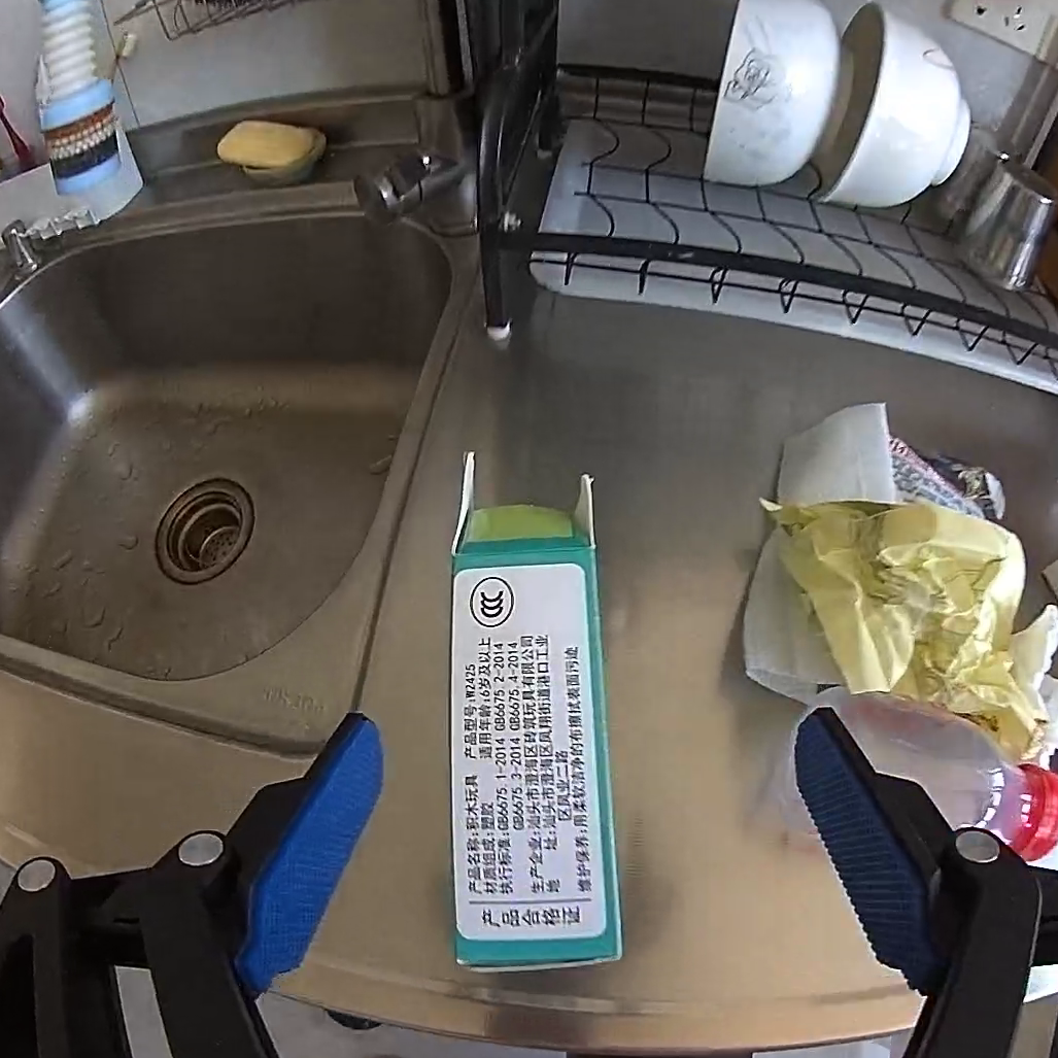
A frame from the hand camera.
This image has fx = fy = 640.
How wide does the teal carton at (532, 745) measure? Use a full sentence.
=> The real-world width of the teal carton at (532, 745) is close to 0.041 meters.
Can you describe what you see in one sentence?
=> My open gripper is over a metal kitchen counter with an open teal and white box standing or lying between its jaws, a sink to the left, a dish rack with white bowls behind, and crumpled paper and a clear plastic bottle with a red cap to the right.
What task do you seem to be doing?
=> Possibly clearing rubbish off the counter.
